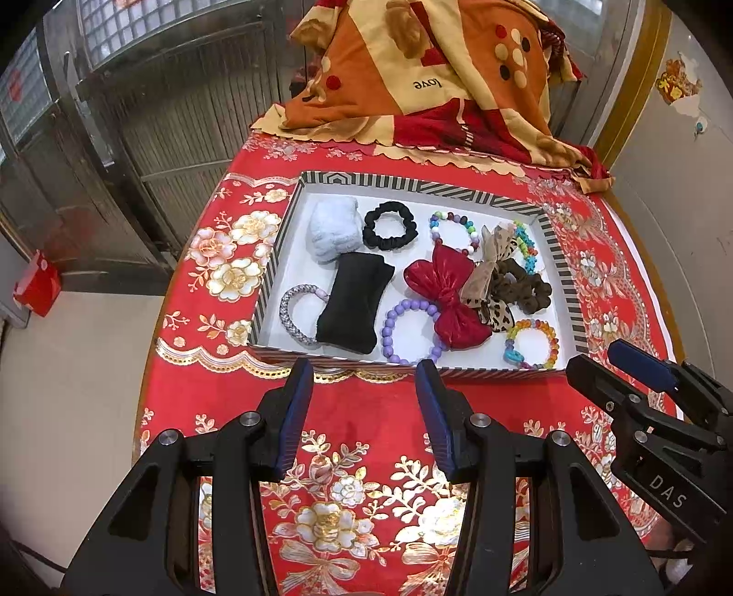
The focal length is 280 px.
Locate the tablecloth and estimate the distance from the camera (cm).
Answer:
(376, 413), 22.8 cm

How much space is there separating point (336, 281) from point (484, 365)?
0.161 meters

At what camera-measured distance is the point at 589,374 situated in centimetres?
10.6

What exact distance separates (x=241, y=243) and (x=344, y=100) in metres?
0.330

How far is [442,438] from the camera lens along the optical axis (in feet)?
0.253

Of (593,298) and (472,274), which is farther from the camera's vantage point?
(593,298)

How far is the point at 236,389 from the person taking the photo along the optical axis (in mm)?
231

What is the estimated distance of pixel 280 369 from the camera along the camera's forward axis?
0.244 metres

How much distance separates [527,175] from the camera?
41.8cm

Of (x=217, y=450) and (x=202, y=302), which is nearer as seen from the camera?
(x=217, y=450)

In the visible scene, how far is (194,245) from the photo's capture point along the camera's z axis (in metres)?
0.289

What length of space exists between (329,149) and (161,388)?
41.2cm

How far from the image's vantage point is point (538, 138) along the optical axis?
41.0 centimetres

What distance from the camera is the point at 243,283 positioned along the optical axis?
28.5 cm

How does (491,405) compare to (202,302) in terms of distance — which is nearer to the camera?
(491,405)

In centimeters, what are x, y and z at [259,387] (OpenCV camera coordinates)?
(-9.3, 7.8, 23.4)

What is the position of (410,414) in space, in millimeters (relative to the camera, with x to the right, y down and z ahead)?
(41, 99, 228)

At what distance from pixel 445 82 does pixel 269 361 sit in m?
0.564
